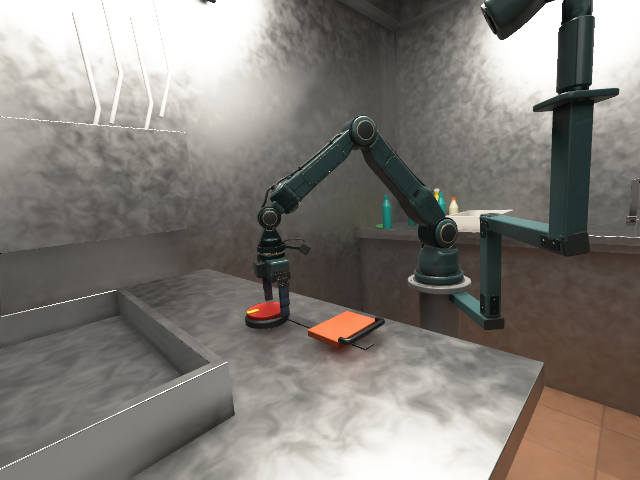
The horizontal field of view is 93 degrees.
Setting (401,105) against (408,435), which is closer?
(408,435)

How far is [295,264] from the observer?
6.851ft

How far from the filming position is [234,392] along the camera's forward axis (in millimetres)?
503

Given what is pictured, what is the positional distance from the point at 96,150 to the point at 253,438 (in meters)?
1.268

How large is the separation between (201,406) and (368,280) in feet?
7.334

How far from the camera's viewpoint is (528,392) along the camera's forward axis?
0.450m

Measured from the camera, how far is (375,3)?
2351 mm

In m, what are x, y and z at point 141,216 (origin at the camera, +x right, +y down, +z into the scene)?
(-0.770, -0.101, 1.306)

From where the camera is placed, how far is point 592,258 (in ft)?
4.981

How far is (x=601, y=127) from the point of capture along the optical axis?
1.860 m

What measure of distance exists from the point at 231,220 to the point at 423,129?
1891 mm

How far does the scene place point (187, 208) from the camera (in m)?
1.439

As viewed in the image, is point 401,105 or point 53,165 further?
point 401,105

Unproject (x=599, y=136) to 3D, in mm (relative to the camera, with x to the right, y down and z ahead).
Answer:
(1729, -640, 1873)

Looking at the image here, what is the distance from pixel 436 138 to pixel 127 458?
2.780 meters

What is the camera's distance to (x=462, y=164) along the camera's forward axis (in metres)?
2.469

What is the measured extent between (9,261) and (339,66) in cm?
223.2

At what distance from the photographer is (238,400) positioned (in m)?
0.482

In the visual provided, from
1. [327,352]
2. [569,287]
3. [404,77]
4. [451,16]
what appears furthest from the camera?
[404,77]

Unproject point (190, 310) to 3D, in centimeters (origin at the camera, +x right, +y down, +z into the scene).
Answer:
(-38.9, 21.2, 91.0)

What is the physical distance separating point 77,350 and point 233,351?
1.199 feet

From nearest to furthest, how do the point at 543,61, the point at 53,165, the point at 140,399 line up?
the point at 140,399 < the point at 53,165 < the point at 543,61

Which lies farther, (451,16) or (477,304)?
(451,16)
